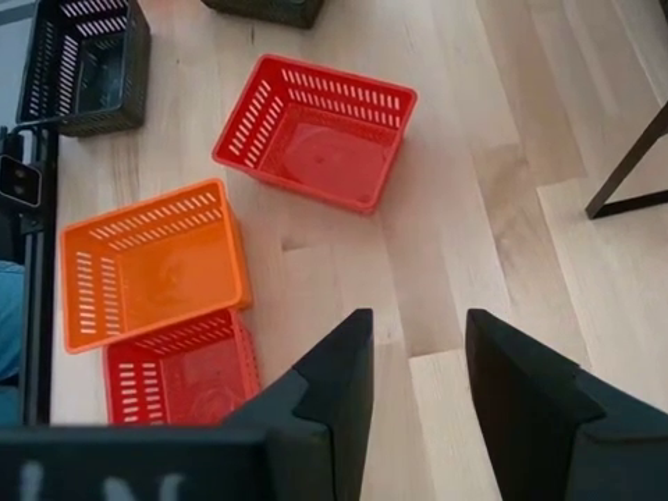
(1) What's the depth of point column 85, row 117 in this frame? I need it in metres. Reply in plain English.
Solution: About 0.459 m.
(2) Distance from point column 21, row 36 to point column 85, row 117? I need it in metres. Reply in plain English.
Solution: Looks like 1.752 m.
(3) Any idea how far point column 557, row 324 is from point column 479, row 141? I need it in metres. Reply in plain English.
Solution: Best guess: 0.178 m.
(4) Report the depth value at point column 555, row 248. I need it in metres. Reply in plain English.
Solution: About 0.368 m from the camera.
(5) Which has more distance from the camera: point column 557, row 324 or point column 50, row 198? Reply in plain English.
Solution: Point column 50, row 198 lies farther out.
